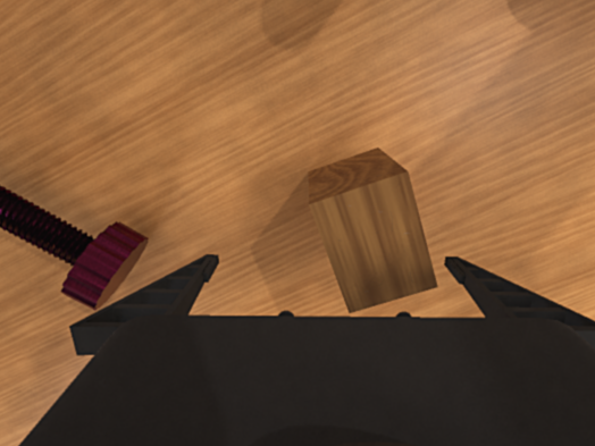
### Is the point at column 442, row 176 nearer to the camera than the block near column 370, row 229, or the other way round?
the block near column 370, row 229

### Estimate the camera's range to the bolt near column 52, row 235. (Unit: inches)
~7.6 inches

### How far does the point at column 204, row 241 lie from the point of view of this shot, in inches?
~8.9 inches

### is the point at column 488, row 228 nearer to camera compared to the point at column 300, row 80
nope

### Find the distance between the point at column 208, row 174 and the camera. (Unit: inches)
~8.3 inches

